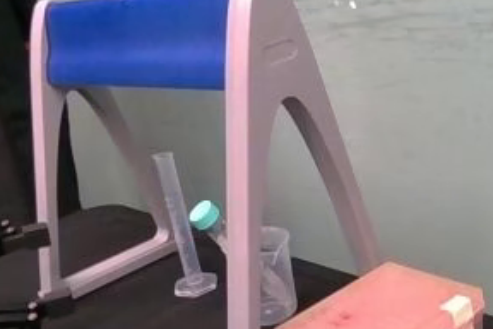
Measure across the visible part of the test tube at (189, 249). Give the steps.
True span ≈ 11.5 cm
Opposite edges: (177, 174), (197, 295)
Apparent span = √((197 − 177)² + (295 − 174)²) = 123 px
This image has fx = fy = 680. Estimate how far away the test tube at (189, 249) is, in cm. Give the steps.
Distance = focal length × true span ÷ apparent span = 680 × 11.5 ÷ 123 = 63.6 cm
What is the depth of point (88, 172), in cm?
149.0
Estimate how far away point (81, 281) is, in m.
0.67
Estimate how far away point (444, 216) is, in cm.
84.3
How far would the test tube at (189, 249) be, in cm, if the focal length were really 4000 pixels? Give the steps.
Distance = focal length × true span ÷ apparent span = 4000 × 11.5 ÷ 123 = 374.0 cm
